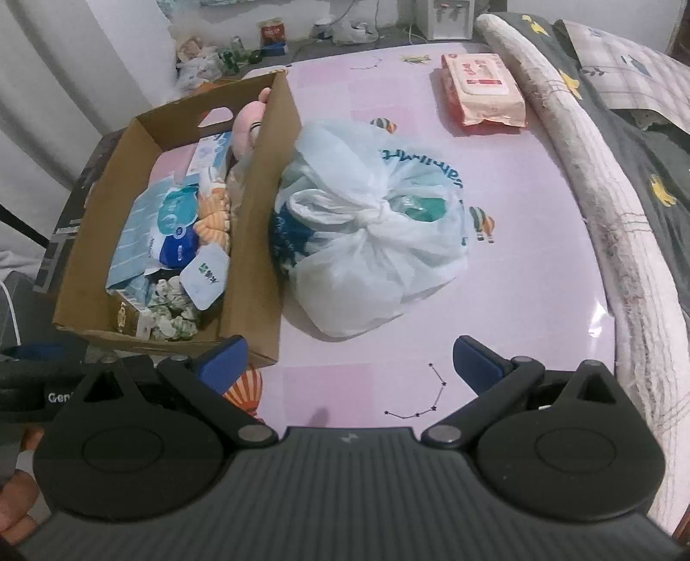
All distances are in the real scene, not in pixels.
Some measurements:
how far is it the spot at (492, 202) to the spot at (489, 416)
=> The distance of the spot at (492, 202) from the spot at (489, 416) is about 381 mm.
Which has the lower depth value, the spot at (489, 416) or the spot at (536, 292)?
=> The spot at (489, 416) and the spot at (536, 292) differ in depth, and the closer of them is the spot at (489, 416).
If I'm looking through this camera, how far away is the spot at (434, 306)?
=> The camera is separated from the spot at (434, 306) by 343 mm.
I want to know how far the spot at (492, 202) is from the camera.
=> The spot at (492, 202) sits 386 mm from the camera.
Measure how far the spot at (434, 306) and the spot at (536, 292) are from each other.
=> distance from the spot at (434, 306) to the spot at (536, 292) is roughly 126 mm
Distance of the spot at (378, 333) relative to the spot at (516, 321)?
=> Measured point to point, the spot at (516, 321) and the spot at (378, 333) are 156 mm apart.
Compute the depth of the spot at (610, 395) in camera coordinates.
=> Seen from the camera, the spot at (610, 395) lies at a depth of 62 mm.
